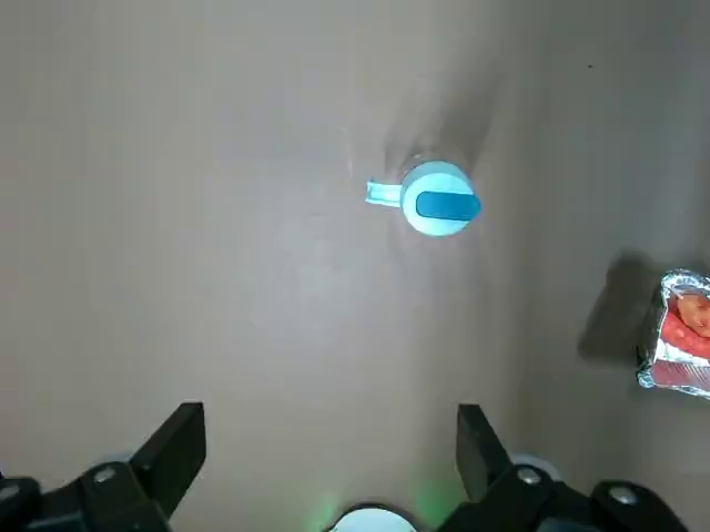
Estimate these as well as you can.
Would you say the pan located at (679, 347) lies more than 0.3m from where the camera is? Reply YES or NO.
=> YES
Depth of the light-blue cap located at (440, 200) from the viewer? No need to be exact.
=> 36cm, roughly.
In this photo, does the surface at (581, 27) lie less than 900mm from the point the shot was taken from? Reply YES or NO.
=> YES
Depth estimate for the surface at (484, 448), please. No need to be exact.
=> Roughly 11cm.
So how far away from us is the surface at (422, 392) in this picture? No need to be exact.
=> About 63cm from the camera.
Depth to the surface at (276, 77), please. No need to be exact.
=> Its depth is about 53cm.
